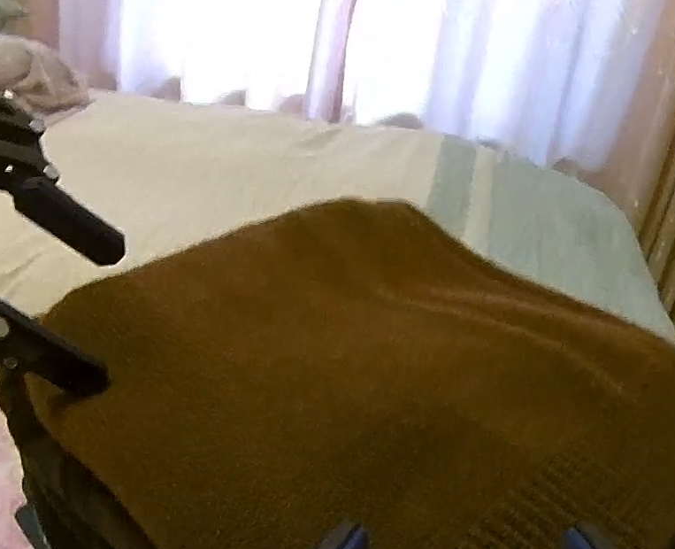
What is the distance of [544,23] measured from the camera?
1.56 meters

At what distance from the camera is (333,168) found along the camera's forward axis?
108.7cm

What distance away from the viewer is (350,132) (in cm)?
123.9

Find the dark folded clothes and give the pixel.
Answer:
(60, 501)

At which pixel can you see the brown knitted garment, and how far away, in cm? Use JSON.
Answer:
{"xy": [392, 386], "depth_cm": 19.9}

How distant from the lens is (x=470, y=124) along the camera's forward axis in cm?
175.1

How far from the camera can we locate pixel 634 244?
972 millimetres

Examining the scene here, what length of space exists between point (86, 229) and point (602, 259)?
0.81m

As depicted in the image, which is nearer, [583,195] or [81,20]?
[583,195]

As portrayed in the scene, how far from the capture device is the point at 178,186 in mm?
995

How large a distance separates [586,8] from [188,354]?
161.7 centimetres

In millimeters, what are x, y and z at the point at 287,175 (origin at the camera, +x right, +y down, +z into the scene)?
(-81, -158, 1049)

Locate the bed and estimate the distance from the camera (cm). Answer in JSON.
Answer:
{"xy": [250, 173], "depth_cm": 104.1}

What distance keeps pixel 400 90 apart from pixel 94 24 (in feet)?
3.30

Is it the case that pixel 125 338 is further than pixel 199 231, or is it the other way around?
pixel 199 231

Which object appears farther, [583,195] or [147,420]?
[583,195]

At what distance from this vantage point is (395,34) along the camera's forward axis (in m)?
1.69

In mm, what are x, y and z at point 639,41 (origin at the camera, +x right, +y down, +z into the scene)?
(741, -633, 1510)

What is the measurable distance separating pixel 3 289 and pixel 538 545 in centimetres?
81.5

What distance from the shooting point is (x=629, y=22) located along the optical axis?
149.3cm
